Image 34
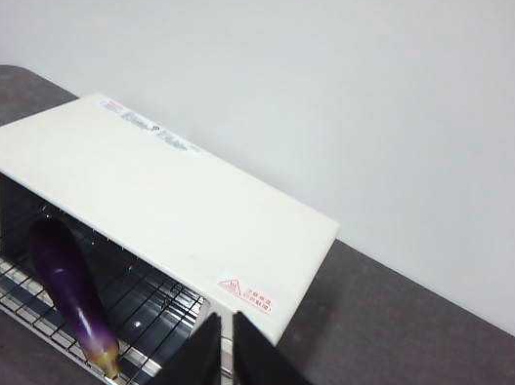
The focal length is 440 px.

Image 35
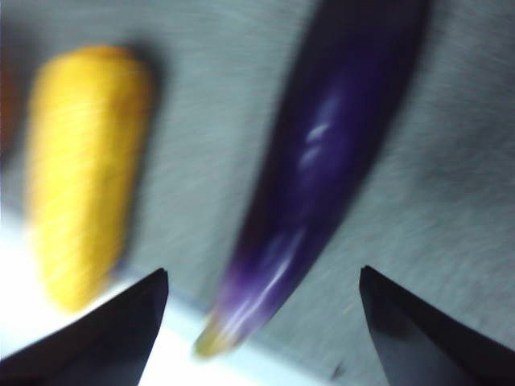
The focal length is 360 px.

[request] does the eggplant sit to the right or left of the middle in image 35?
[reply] Right
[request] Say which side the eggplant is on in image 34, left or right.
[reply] Left
